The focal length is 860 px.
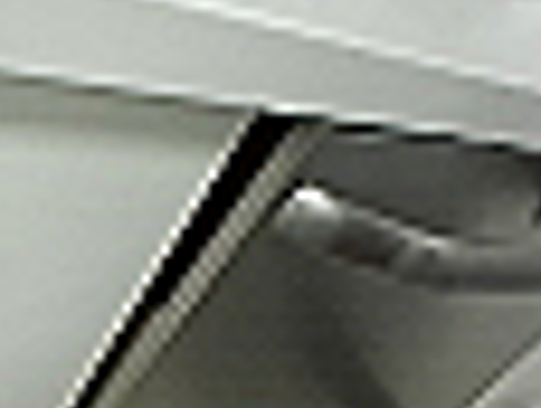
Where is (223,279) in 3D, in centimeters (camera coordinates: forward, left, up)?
(47.2, 2.7, -4.2)

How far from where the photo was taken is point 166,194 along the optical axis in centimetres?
41.7

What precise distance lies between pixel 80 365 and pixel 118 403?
5.1 centimetres

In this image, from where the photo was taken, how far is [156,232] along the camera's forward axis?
0.436 metres

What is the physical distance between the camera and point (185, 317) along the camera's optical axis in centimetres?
48.4

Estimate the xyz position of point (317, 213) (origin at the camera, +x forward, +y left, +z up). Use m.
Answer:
(0.458, -0.023, -0.005)

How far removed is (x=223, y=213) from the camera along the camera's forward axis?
452mm

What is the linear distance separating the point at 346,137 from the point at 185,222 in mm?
92

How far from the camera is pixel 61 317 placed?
0.442m

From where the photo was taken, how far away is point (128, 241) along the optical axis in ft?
1.402

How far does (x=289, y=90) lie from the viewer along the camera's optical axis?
365 mm

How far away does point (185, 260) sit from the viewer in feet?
1.532

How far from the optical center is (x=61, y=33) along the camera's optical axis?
0.887 ft

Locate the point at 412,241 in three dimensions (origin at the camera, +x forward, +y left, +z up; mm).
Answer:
(503, -78, -22)
